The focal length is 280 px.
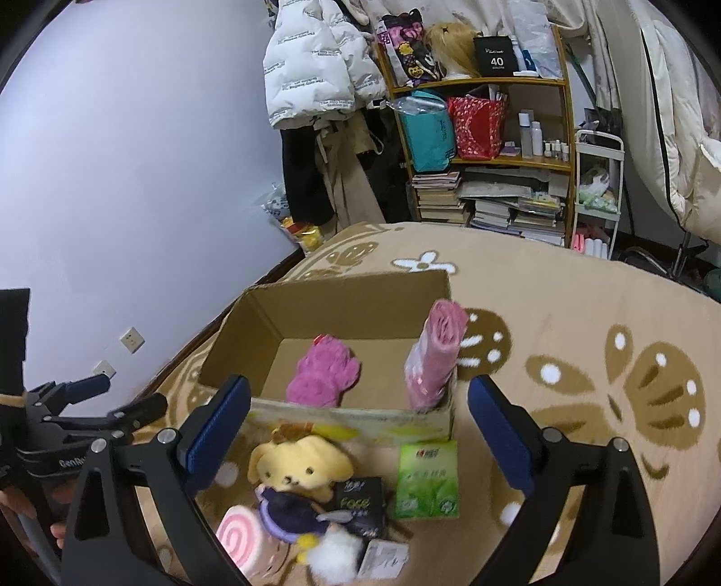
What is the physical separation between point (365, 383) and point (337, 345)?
5.6cm

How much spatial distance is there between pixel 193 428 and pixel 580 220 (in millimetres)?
1295

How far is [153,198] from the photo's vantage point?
0.826 m

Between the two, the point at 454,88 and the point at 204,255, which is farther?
the point at 204,255

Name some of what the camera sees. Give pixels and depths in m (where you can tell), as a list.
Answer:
- pale flat packet (383,559)
- black pack (361,505): 0.199 m

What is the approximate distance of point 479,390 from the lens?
0.094 meters

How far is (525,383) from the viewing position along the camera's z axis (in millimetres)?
256

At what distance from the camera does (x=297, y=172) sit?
1.030 meters

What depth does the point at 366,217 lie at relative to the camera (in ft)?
3.976

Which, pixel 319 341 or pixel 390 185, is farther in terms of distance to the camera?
pixel 390 185

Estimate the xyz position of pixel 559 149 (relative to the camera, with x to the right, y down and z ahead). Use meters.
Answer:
(0.751, -0.561, 0.729)

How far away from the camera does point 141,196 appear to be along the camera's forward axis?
782 millimetres

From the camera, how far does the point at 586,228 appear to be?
2.778 feet

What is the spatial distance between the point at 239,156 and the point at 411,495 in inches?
52.04

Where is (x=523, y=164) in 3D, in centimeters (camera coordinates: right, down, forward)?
(60.8, -49.7, 81.0)

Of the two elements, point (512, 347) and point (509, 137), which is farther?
point (509, 137)

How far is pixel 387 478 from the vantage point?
9.05 inches

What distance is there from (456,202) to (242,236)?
96.1cm
